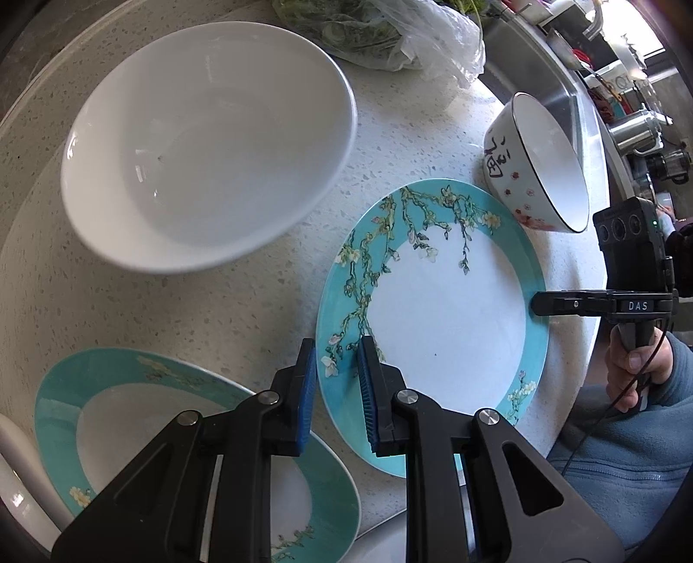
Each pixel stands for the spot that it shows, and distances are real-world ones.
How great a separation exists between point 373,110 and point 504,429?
0.794 feet

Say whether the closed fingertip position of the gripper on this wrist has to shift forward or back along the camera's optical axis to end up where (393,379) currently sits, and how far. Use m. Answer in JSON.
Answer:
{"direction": "back", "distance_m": 0.038}

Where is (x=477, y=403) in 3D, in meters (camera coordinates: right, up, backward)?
(0.108, -0.099, -0.173)

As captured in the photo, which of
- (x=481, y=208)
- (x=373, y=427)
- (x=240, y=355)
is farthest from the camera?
(x=481, y=208)

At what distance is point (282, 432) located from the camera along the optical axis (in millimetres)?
67

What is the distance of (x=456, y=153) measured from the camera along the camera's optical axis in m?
0.226

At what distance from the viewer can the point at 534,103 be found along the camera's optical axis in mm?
167

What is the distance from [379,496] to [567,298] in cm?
22.9

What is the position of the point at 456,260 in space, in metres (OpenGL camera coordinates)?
(0.088, 0.013, -0.188)

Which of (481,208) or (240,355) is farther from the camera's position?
(481,208)

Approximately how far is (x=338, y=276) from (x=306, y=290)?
32 millimetres

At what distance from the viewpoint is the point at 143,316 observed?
14.0 cm

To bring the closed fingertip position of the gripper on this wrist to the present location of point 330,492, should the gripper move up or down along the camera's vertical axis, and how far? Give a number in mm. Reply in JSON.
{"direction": "down", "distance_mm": 107}

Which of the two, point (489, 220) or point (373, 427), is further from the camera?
point (489, 220)

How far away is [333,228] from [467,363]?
14.2cm

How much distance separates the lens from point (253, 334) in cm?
15.9

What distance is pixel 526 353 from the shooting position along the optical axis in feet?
0.638

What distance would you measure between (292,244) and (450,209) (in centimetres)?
12.0

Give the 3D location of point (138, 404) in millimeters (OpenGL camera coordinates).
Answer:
(-131, -82, -121)

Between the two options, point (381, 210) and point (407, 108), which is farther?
point (407, 108)

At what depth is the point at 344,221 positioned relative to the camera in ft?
0.598

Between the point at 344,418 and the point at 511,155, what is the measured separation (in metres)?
0.221

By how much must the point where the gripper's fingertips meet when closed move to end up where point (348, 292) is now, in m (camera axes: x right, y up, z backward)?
(0.005, 0.027, -0.020)

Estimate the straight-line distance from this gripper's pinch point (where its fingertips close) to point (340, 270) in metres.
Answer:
0.043

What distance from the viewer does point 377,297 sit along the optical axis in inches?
6.40

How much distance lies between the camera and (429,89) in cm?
22.7

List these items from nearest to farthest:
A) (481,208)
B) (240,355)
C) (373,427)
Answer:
(373,427) < (240,355) < (481,208)
